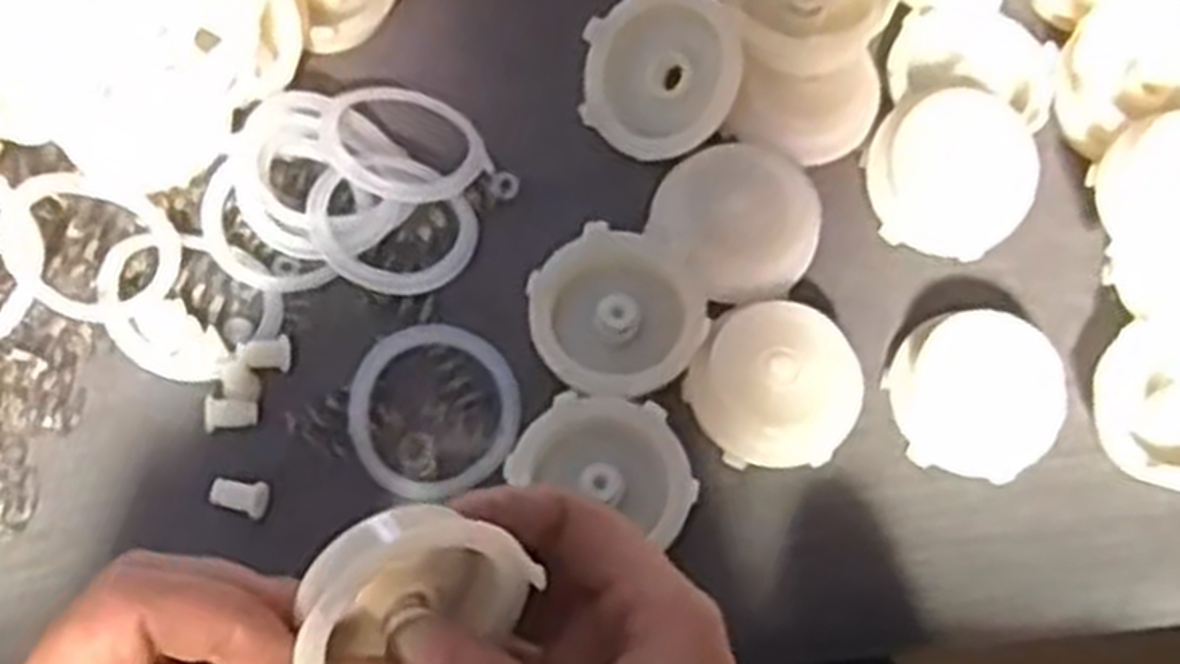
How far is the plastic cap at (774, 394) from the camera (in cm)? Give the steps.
Edge pixels: (683, 386), (864, 386)
True span ≈ 5.7 cm
Apparent span = 864 - 683 = 181 px
Focal length ≈ 1270 px
Depth = focal length · true span / apparent span = 1270 · 5.7 / 181 = 40.0 cm
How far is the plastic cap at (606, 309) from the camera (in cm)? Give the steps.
Edge pixels: (527, 309), (707, 310)
True span ≈ 5.7 cm
Apparent span = √((707 - 527)² + (310 - 309)²) = 180 px
Depth = focal length · true span / apparent span = 1270 · 5.7 / 180 = 40.2 cm
